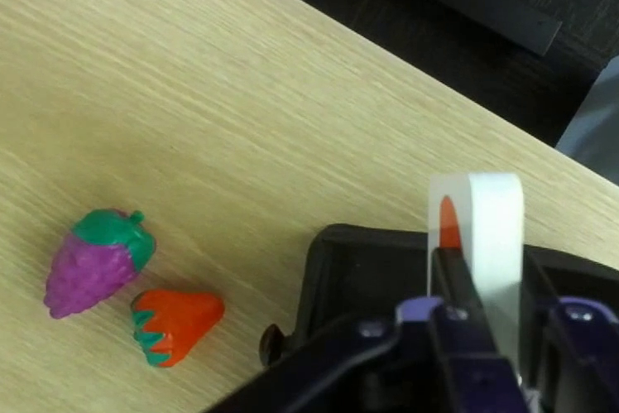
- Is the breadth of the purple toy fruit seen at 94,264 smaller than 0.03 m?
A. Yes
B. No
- B.
